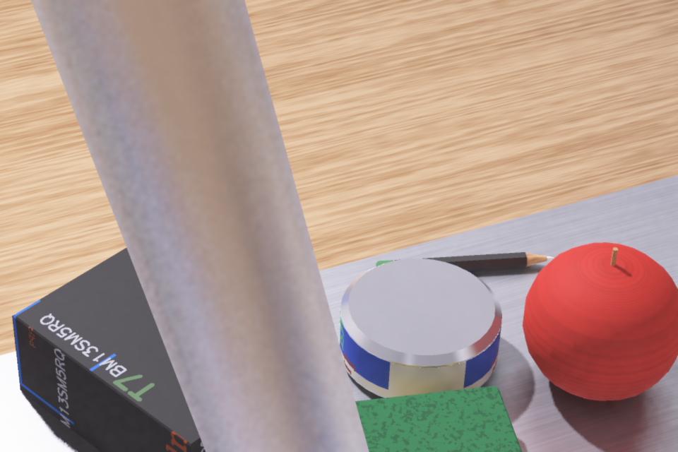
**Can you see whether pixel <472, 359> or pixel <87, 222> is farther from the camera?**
pixel <87, 222>

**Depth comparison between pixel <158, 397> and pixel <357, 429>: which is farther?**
pixel <158, 397>

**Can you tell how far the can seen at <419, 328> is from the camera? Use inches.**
36.7

